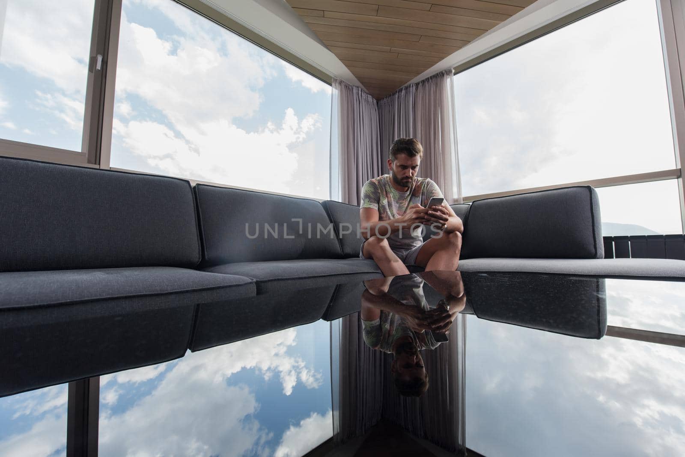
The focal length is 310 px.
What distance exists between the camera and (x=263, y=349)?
0.28 m

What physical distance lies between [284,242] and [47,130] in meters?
1.62

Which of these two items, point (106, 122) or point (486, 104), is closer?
point (106, 122)

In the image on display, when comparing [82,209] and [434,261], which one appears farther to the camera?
[434,261]

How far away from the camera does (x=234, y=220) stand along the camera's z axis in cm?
152

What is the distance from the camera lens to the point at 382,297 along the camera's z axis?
0.48 metres

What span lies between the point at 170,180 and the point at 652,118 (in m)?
3.45

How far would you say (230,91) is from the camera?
2.87 m

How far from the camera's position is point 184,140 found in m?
2.54

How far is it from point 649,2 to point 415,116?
2.05 metres

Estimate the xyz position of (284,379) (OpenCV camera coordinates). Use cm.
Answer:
(-4, 11, 22)

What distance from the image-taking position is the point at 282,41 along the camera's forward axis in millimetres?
3098

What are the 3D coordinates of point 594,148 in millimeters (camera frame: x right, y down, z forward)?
(2162, -690, 2629)

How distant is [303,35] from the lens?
9.77 feet

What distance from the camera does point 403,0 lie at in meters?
2.41

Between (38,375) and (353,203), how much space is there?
136 inches

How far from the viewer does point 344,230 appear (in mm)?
2023

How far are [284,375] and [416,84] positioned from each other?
4026 mm

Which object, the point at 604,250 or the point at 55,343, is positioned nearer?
the point at 55,343

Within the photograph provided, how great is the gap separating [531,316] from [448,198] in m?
3.07

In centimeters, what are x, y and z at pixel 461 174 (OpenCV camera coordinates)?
(133, -61, 342)

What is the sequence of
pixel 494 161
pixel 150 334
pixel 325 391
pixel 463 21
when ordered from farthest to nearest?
pixel 494 161 → pixel 463 21 → pixel 150 334 → pixel 325 391

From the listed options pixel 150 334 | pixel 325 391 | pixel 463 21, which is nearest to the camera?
pixel 325 391
